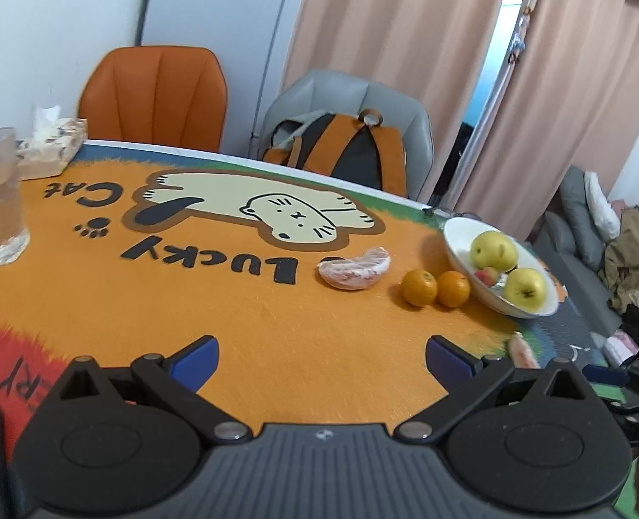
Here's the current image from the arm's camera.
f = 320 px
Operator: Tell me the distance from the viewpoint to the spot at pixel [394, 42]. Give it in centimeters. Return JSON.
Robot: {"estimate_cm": 119.3}
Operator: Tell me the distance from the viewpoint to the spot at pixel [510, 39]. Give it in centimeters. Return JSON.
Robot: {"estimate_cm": 111.7}
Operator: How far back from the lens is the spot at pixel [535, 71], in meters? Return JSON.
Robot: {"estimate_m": 1.161}
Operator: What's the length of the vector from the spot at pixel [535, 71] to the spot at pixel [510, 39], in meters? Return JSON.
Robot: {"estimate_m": 0.217}
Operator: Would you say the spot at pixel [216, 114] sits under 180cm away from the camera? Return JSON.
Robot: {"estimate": true}
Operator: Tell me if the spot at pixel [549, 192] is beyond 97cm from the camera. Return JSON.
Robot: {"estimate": true}
